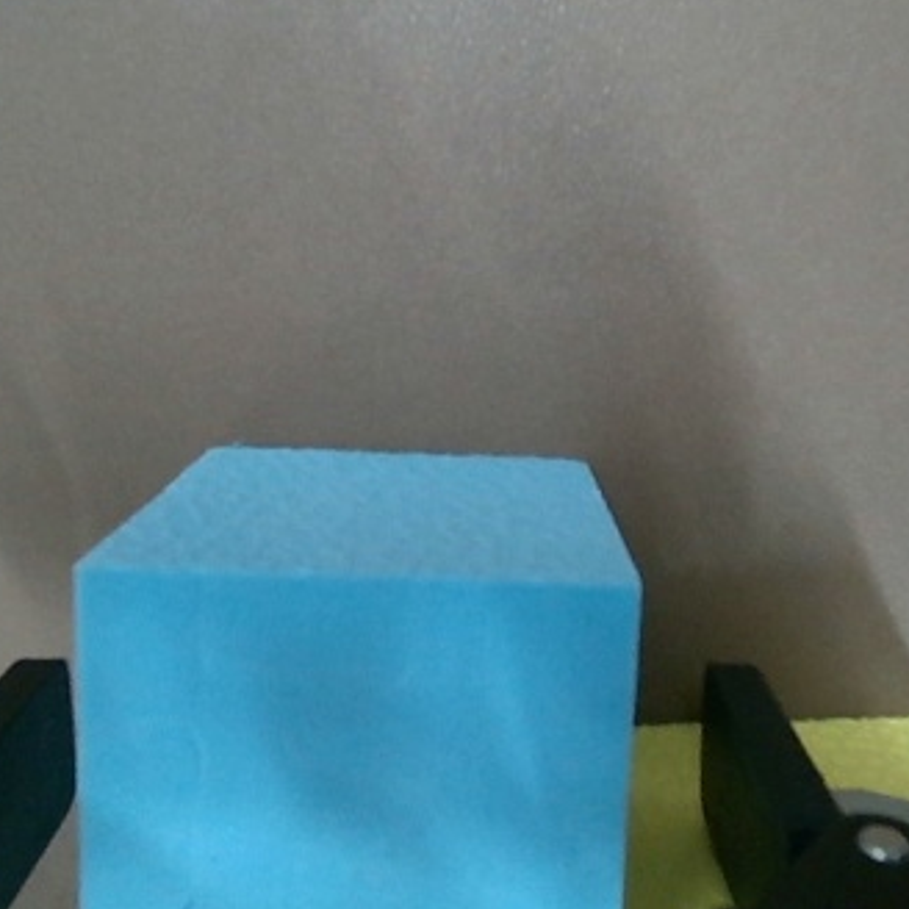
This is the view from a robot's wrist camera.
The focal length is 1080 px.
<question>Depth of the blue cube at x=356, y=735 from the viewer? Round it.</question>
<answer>11 cm</answer>
